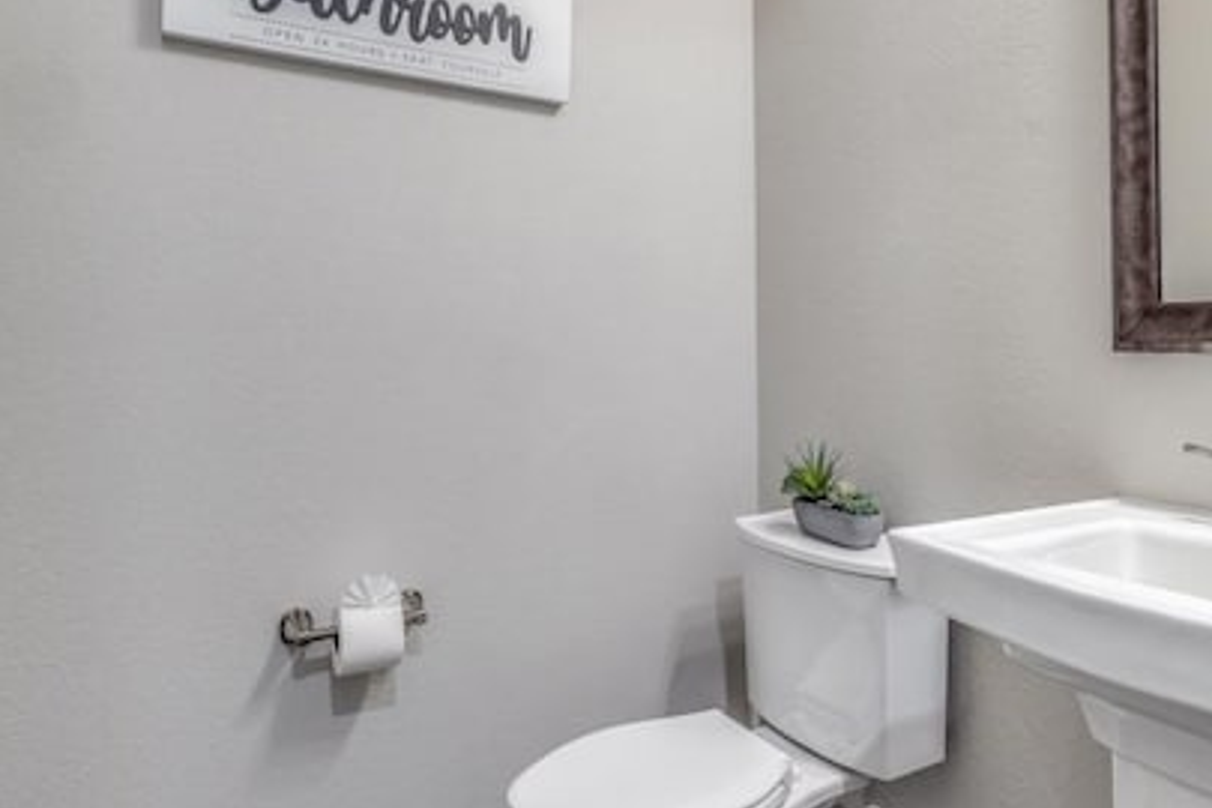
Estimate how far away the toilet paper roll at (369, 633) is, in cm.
131.4
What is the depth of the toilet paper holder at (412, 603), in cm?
133.0
